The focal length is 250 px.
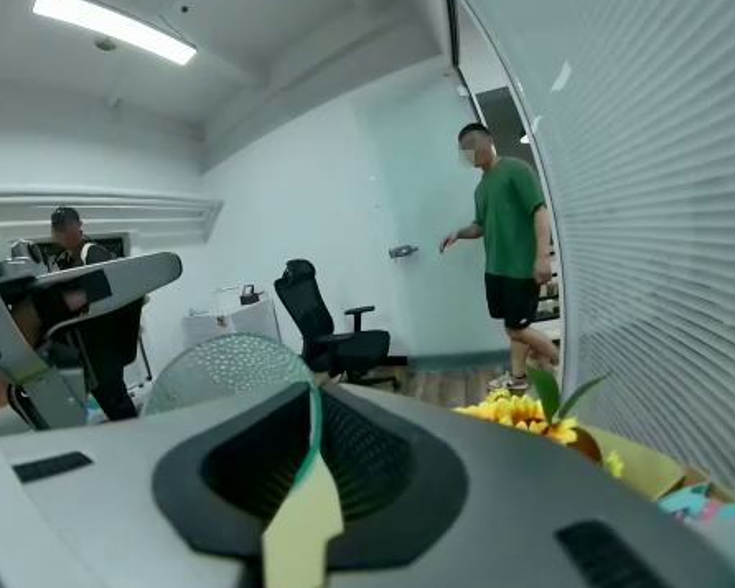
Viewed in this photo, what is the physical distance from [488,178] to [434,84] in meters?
0.905

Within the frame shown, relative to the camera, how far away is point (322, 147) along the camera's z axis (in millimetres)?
1807

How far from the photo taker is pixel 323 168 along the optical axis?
1.846 m

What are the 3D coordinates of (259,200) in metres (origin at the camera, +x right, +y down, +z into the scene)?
(-1.017, -0.896, 2.102)

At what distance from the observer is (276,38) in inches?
57.82

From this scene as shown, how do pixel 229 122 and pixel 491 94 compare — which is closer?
pixel 491 94

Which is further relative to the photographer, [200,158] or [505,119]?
[200,158]

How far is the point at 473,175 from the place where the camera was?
1.541 meters

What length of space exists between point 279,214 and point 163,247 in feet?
4.320

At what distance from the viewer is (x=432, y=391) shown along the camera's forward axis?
65.07 inches

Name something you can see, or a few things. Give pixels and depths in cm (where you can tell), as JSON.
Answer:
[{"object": "green shirt", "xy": [505, 238], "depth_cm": 119.8}, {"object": "blinds", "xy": [709, 172]}]

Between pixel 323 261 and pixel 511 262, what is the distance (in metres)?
1.377

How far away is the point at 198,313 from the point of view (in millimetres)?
2032

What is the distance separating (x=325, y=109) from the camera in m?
1.713

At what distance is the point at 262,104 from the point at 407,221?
1848mm

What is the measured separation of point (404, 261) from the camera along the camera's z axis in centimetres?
182.9

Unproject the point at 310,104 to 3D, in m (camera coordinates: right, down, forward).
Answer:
(-0.437, -1.638, 1.739)
